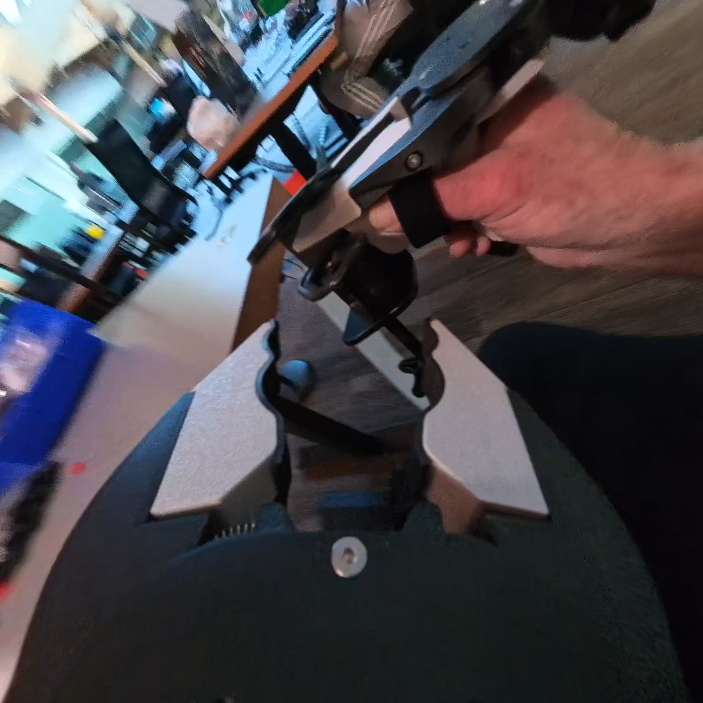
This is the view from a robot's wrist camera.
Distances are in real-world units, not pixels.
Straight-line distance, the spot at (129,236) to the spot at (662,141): 2779 mm.
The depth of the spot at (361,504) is 891 mm.
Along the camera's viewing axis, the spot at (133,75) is 4783 mm out.
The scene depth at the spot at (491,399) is 86 mm.
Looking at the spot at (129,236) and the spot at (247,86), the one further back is the spot at (129,236).
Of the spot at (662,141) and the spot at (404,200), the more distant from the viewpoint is the spot at (662,141).
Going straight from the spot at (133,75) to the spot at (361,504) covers 7224 mm.
